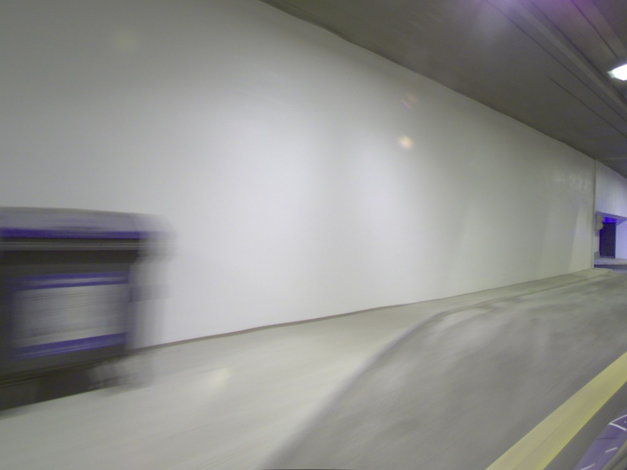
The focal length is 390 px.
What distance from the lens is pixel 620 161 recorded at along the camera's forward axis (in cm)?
1703

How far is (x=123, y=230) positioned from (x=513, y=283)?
10.1m

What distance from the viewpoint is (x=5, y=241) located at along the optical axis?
8.70 ft

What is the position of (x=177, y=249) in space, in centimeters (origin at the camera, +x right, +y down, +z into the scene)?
(-161, 16, 458)

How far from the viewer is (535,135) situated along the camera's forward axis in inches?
447

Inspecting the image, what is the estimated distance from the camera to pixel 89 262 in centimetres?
297

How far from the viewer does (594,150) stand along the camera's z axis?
47.8 ft

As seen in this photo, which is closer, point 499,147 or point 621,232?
point 499,147

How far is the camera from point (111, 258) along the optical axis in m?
3.11

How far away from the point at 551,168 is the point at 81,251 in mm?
13262

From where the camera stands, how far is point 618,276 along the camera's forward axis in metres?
13.6

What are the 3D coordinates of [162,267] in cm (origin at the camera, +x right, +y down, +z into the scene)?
(-174, 36, 448)

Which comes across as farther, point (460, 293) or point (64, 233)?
point (460, 293)

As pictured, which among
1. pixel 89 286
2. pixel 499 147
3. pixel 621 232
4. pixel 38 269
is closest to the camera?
pixel 38 269

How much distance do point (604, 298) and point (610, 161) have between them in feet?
36.0

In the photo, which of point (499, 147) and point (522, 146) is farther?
point (522, 146)

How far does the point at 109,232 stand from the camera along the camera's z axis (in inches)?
122

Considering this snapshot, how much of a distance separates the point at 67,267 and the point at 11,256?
1.15ft

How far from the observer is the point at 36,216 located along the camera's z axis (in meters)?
2.91

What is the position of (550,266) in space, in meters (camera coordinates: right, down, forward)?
(7.47, 0.94, 12.35)

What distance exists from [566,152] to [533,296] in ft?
21.7

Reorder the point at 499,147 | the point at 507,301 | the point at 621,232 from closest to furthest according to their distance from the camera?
the point at 507,301 → the point at 499,147 → the point at 621,232

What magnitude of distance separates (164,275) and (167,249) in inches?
11.5
